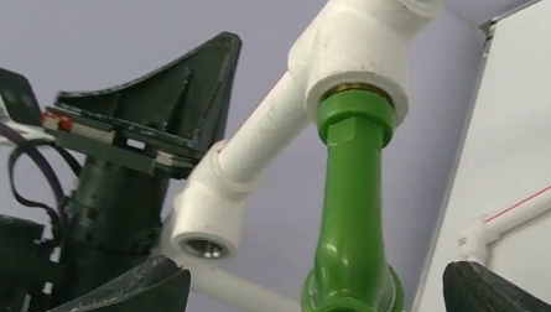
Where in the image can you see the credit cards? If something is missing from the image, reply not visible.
not visible
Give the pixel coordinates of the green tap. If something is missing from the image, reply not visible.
column 348, row 233
